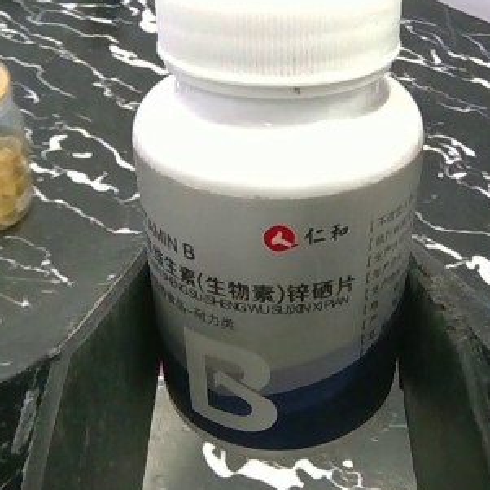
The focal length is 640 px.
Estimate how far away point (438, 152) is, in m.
0.514
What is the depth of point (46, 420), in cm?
7.5
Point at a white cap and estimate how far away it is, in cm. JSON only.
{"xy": [258, 17], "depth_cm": 8.4}
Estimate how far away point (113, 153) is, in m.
0.433
